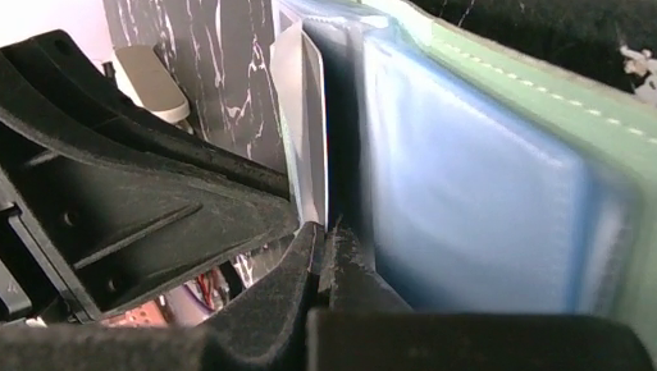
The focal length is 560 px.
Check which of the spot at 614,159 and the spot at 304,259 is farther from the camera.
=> The spot at 304,259.
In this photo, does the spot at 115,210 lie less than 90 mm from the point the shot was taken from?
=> No.
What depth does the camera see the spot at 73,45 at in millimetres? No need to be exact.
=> ~221 mm.
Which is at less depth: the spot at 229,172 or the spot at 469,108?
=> The spot at 469,108.
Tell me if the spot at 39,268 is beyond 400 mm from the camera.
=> No.
